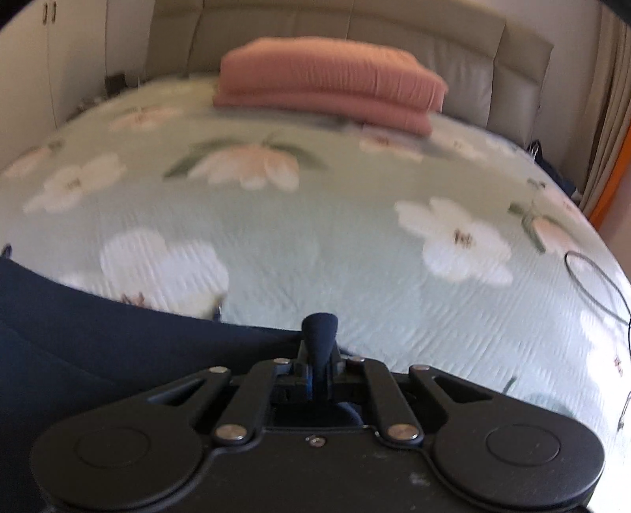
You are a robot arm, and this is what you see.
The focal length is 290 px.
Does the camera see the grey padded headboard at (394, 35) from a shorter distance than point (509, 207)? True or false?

False.

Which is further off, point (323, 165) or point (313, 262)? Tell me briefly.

Point (323, 165) lies farther out.

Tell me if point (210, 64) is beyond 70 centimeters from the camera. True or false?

True.

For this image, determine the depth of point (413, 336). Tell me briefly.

It's about 24.7 centimeters away.

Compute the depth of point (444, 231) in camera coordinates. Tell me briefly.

Depth: 38.0 centimeters.

